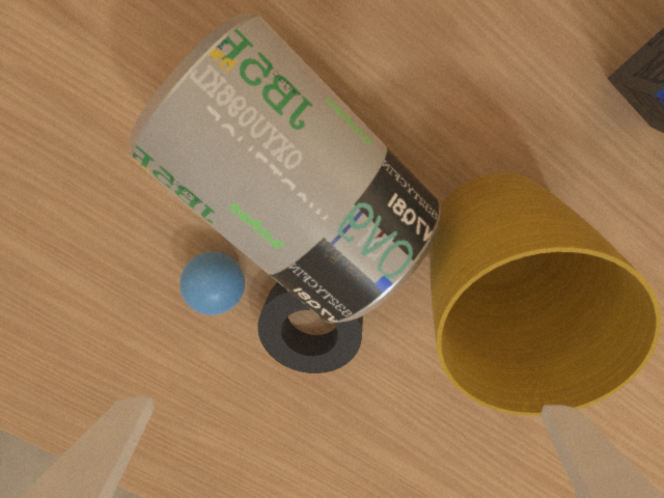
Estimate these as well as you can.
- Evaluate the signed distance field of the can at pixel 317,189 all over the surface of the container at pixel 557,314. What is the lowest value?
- 0.6 centimeters
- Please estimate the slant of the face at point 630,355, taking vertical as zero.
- 0 deg
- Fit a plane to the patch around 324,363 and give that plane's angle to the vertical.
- 90 deg
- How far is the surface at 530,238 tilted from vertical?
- 1 deg
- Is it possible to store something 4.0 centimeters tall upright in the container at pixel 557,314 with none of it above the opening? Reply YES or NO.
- YES
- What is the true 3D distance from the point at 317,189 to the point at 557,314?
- 13.1 centimeters
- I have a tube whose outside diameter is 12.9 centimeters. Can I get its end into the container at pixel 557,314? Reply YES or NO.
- NO
